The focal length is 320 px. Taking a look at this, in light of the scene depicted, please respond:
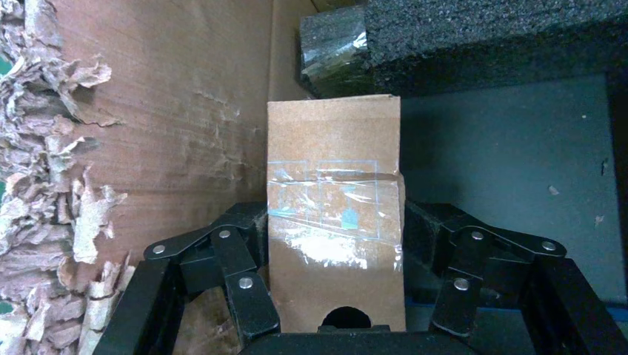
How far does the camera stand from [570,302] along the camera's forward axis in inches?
3.40

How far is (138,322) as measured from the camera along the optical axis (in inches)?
3.22

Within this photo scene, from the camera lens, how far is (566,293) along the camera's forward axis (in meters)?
0.09

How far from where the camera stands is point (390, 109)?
13.0 centimetres

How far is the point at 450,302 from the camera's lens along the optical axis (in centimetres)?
8.3

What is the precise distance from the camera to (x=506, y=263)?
107 mm

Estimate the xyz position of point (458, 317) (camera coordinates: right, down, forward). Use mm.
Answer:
(35, 34, 79)

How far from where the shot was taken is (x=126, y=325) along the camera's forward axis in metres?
0.08

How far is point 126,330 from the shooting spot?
0.260 feet

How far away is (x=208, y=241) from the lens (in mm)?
119
